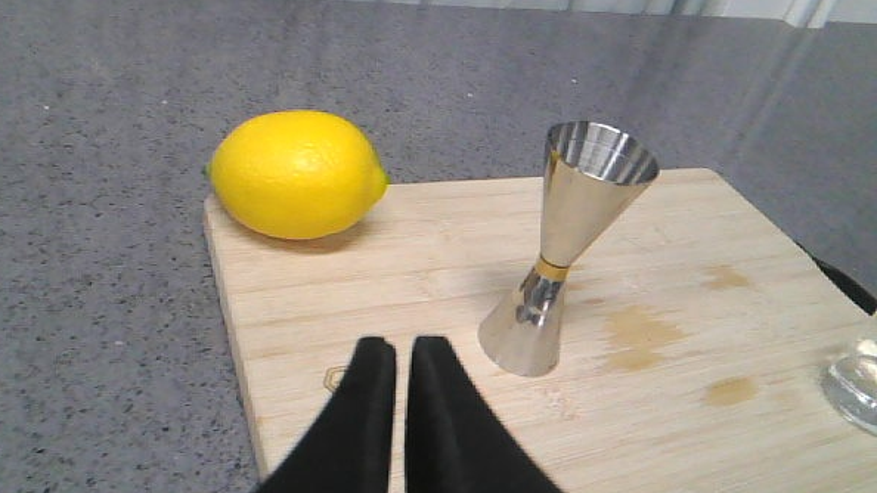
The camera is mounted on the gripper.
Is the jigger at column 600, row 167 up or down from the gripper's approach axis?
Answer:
down
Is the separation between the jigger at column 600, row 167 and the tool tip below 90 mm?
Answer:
no
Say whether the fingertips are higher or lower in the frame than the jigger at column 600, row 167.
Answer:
lower
